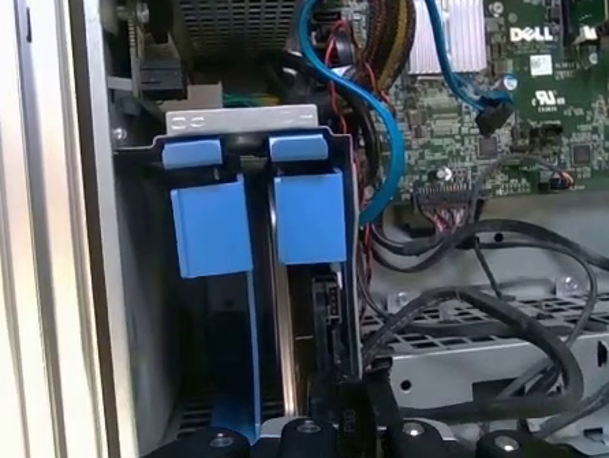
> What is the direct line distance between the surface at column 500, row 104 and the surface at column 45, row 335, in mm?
259 millimetres
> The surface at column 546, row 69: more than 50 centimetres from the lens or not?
no
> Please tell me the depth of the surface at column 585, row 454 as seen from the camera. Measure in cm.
22.1 centimetres
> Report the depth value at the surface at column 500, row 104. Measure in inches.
8.3 inches
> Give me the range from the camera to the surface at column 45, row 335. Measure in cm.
29.7 centimetres
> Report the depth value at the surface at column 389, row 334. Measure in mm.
252 millimetres
